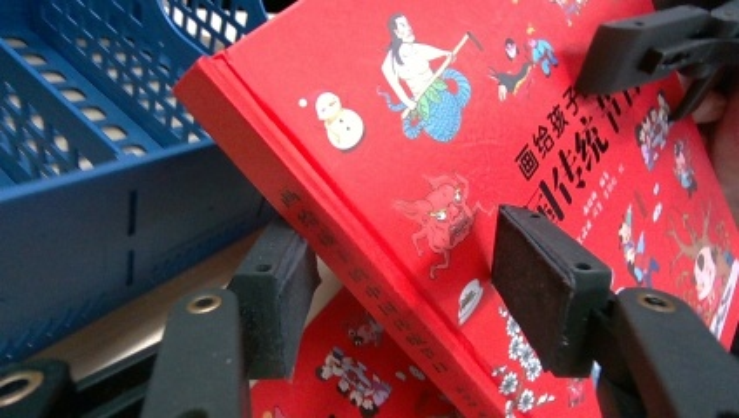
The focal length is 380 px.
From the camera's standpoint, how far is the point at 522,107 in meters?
0.12

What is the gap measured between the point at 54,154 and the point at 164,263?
6.7 centimetres

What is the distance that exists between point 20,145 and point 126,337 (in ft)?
0.34

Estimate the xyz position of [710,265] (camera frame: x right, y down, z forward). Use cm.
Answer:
(18.2, 3.1, 19.9)

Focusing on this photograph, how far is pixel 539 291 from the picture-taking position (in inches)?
2.90

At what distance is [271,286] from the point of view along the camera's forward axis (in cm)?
6.7

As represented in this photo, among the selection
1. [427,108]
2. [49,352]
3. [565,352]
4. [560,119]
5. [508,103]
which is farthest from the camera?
[49,352]

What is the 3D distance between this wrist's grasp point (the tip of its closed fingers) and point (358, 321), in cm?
10.4

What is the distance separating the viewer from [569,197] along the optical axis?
0.13 m

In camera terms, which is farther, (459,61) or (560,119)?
(560,119)

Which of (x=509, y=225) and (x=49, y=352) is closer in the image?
(x=509, y=225)

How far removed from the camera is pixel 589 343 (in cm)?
6.4

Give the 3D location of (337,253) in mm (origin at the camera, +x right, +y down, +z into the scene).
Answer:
(-7, 10, 80)

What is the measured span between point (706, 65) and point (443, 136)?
0.374 feet

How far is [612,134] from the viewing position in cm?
15.6

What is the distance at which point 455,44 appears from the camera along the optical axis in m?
0.10

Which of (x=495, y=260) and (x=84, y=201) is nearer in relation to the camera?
(x=495, y=260)

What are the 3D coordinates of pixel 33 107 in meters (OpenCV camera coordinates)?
(-0.135, -0.041, 0.152)

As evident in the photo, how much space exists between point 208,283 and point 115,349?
0.05 m

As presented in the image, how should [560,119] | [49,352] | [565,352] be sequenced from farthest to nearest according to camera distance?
[49,352] → [560,119] → [565,352]

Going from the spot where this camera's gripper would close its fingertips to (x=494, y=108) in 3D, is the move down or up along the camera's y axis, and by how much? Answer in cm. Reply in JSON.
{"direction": "up", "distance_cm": 3.4}

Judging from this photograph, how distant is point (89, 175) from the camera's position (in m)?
0.12

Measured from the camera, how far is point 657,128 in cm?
17.9

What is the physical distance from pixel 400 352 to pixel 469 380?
0.11 meters

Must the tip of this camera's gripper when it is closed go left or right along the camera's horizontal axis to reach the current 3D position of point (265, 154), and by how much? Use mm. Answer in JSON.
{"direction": "left", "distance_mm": 30}

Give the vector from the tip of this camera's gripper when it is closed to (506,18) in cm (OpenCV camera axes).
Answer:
(3.2, -6.6, 0.4)

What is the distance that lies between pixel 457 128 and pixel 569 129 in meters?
0.07
